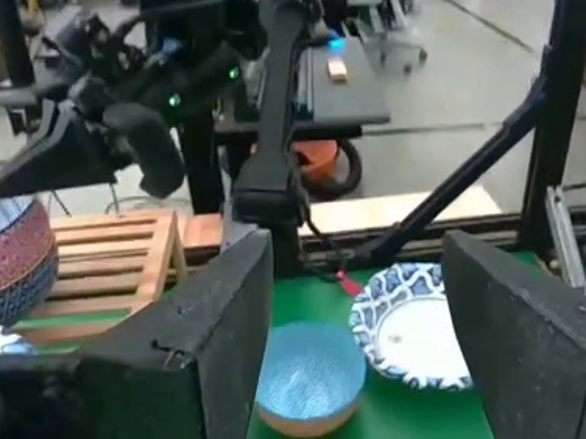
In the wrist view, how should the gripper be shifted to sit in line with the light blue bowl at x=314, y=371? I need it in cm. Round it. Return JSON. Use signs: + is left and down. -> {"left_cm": 1, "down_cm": 31}
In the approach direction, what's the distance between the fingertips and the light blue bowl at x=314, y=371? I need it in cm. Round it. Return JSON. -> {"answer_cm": 31}
